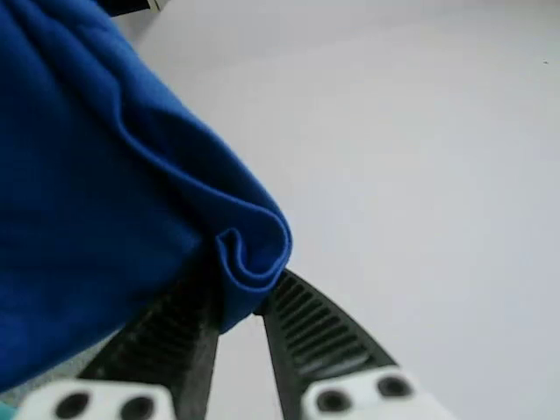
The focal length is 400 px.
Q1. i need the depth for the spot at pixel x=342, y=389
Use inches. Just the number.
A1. 3.0

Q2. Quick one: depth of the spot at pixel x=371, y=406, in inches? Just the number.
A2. 2.9

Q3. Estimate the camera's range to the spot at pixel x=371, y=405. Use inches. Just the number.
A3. 2.9

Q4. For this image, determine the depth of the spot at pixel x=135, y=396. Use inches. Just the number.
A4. 2.9

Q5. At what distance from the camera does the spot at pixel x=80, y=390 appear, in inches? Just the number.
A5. 2.9

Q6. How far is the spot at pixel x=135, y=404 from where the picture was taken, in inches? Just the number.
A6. 2.9

